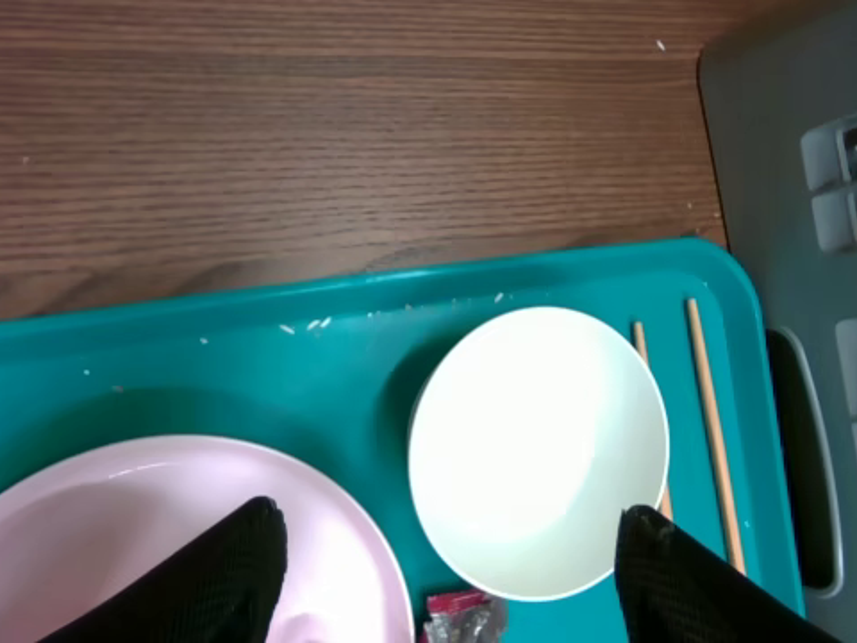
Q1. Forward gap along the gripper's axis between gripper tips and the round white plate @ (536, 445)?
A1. about 15.6 centimetres

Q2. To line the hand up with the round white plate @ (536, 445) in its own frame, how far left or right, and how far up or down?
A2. 4.1 centimetres right, 10.5 centimetres down

